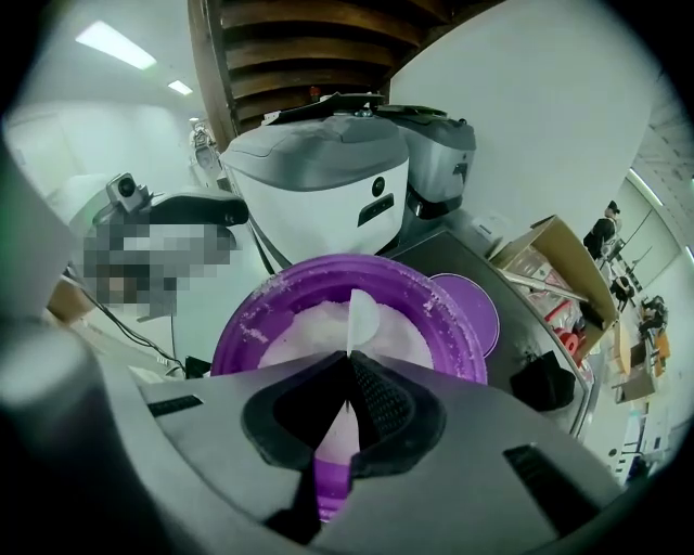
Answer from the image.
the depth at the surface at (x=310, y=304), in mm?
Approx. 159 mm.
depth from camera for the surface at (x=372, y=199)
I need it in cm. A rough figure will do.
Approx. 41 cm.
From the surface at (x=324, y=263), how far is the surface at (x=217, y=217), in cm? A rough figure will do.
Approx. 10 cm.
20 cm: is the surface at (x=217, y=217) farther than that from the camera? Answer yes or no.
No.
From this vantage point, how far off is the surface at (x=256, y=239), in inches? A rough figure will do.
Approx. 23 in.
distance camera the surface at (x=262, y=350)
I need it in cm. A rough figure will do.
Approx. 13 cm.
